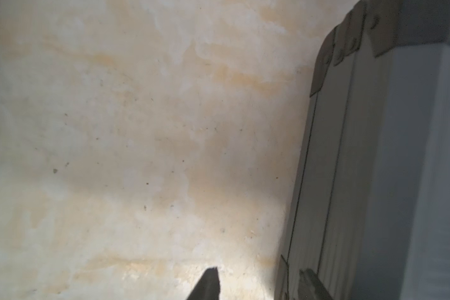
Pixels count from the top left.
offset from gripper axis to the ribbed dark-grey case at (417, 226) (mm) = right by 58 and up by 33
